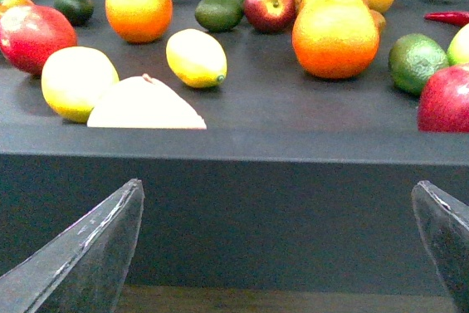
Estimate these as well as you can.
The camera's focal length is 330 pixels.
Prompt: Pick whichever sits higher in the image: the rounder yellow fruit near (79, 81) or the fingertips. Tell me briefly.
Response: The rounder yellow fruit near (79, 81) is higher in the image.

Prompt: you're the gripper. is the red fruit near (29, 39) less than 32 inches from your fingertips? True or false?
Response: True.

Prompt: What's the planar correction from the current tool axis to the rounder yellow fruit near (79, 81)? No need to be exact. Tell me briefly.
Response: Shift 6 inches to the left and 2 inches down.

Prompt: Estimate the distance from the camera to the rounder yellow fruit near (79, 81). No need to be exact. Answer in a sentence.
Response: The rounder yellow fruit near (79, 81) is at a depth of 11 inches.

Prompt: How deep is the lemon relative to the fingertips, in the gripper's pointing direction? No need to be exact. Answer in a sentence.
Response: Along the tool axis, the lemon sits beyond the tool tip by 10 inches.

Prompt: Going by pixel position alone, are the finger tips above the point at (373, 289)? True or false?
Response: True.

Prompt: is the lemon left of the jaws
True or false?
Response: True.

